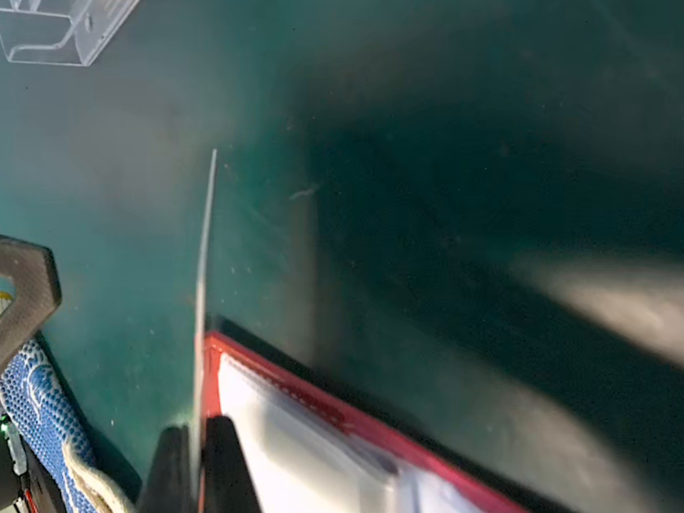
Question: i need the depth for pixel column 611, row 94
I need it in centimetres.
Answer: 8.4 centimetres

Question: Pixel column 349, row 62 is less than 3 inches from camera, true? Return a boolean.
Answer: false

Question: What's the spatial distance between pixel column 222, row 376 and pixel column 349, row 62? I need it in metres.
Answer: 0.091 metres

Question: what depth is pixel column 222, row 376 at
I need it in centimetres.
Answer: 16.0 centimetres

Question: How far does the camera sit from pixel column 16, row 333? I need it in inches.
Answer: 5.0 inches

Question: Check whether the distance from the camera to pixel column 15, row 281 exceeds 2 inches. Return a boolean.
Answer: true

